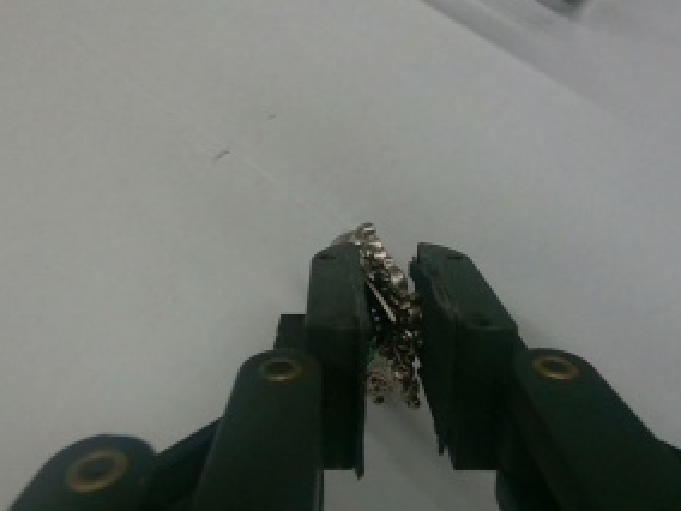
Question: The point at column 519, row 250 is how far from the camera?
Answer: Roughly 13.8cm from the viewpoint.

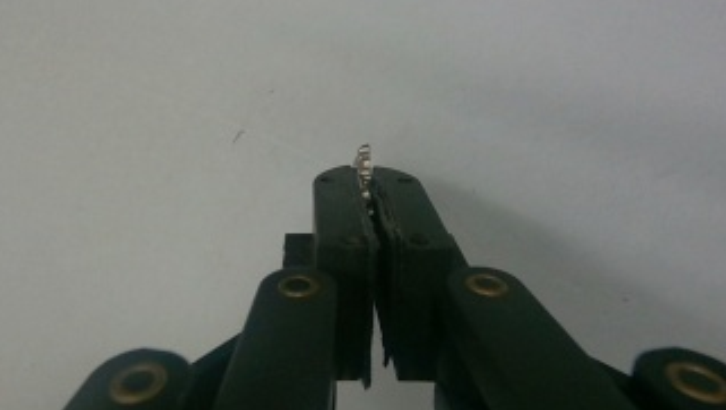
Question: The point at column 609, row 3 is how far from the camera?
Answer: Roughly 14.9cm from the viewpoint.

